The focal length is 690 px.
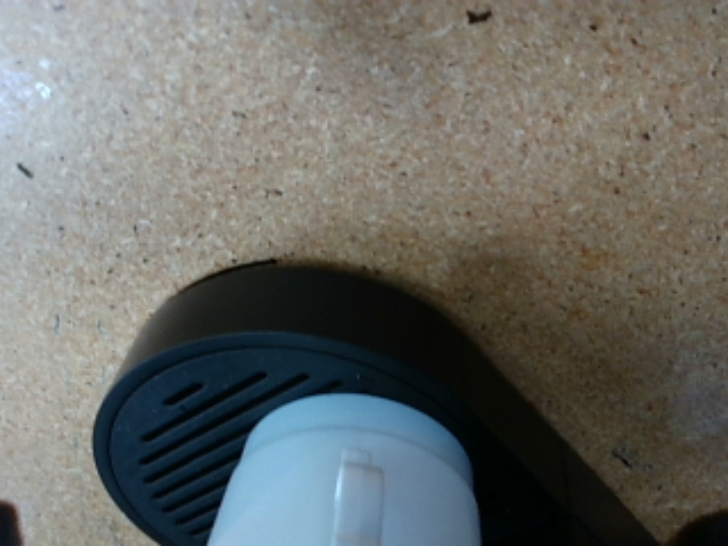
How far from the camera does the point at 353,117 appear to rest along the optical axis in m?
0.164

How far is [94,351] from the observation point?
0.219 metres

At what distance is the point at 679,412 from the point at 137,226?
0.168m

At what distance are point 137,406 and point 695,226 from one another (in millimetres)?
151

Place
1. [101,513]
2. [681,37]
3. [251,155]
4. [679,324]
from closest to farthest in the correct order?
[681,37] → [251,155] → [679,324] → [101,513]

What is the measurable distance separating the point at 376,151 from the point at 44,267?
0.340 ft

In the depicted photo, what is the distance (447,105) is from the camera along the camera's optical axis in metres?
0.161

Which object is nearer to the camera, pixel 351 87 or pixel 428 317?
pixel 351 87

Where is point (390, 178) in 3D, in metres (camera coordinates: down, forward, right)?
(-0.023, 0.173, 0.004)

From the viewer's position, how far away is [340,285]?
0.183 m

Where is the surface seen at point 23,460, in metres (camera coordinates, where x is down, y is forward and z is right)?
(0.069, 0.257, -0.129)

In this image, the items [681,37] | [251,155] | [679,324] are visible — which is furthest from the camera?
[679,324]

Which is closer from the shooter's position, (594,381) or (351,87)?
(351,87)

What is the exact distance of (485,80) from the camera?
156 mm

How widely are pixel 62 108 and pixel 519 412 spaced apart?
0.481 ft

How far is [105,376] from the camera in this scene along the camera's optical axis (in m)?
0.226

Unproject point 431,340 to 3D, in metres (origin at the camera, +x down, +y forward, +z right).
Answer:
(0.018, 0.181, 0.014)

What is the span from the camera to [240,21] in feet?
0.502

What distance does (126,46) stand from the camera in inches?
6.25

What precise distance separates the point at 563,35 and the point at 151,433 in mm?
145

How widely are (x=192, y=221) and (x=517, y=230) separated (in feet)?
0.282

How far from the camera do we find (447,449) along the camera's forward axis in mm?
175

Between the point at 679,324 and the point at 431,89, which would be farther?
the point at 679,324
